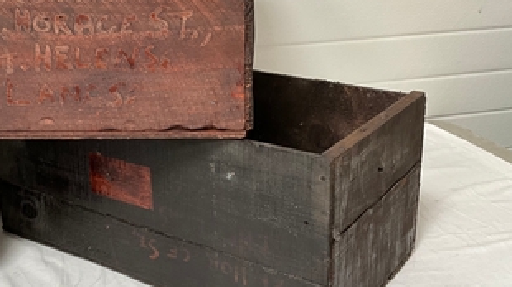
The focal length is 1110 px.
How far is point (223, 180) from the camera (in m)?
1.259
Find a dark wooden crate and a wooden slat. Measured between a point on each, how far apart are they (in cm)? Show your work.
Dark wooden crate: at (240, 205), depth: about 125.5 cm
Wooden slat: at (194, 193), depth: about 128.6 cm
Gap across the image: about 5.4 cm
Depth gap = 128.6 - 125.5 = 3.1 cm
Total distance = sqrt(gap across the image^2 + depth gap^2) = sqrt(5.4^2 + 3.1^2) = 6.2 cm
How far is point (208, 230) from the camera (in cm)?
129.0
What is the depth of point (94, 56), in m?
1.229
